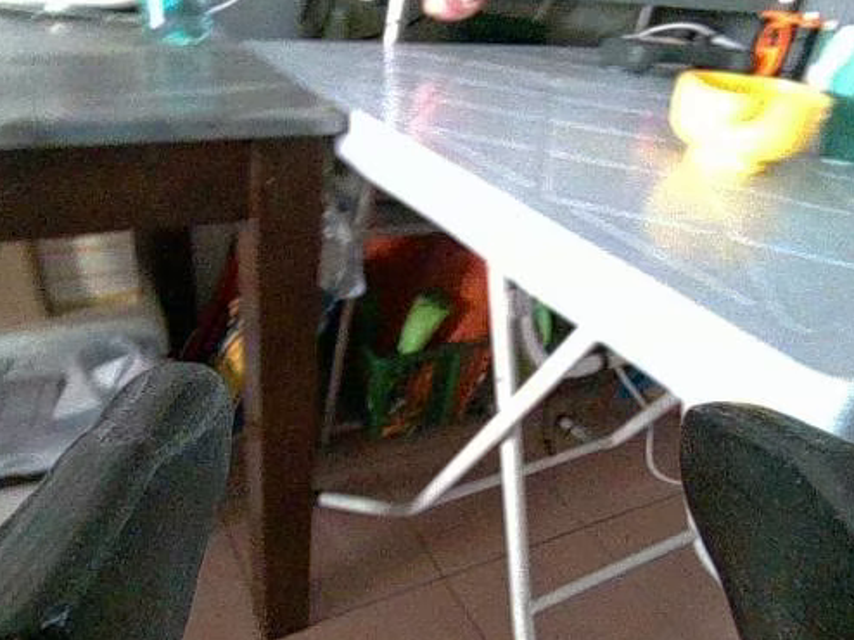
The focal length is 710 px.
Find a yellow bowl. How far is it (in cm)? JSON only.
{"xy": [737, 120], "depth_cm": 47.1}
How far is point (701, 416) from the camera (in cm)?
9.8
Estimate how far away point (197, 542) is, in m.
0.087
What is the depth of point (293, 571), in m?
0.891
